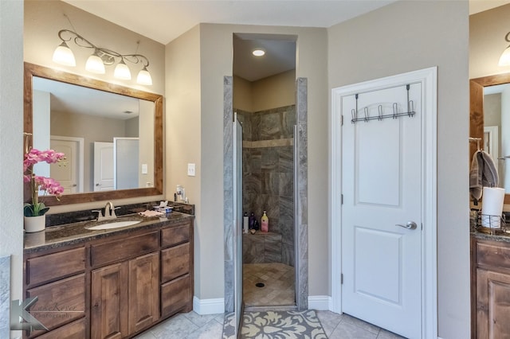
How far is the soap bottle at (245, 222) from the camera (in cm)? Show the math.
Edge pixels: (245, 212), (245, 233)
Actual span ≈ 32.1 cm
Span in pixels = 233 − 212 = 21 px
Focal length ≈ 230 px
Distance = focal length × actual span ÷ span in pixels = 230 × 32.1 ÷ 21 = 351.6 cm
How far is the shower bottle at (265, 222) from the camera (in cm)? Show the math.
Edge pixels: (265, 210), (264, 232)
Actual span ≈ 33.3 cm
Span in pixels = √((265 − 264)² + (232 − 210)²) = 22 px
Distance = focal length × actual span ÷ span in pixels = 230 × 33.3 ÷ 22 = 348.1 cm
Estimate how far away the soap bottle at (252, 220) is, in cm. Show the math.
Edge pixels: (252, 212), (252, 229)
Actual span ≈ 27.3 cm
Span in pixels = 229 − 212 = 17 px
Distance = focal length × actual span ÷ span in pixels = 230 × 27.3 ÷ 17 = 369.4 cm
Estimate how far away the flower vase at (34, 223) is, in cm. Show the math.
Edge pixels: (24, 223), (45, 223)
Actual span ≈ 15.4 cm
Span in pixels = 45 − 24 = 21 px
Distance = focal length × actual span ÷ span in pixels = 230 × 15.4 ÷ 21 = 168.7 cm
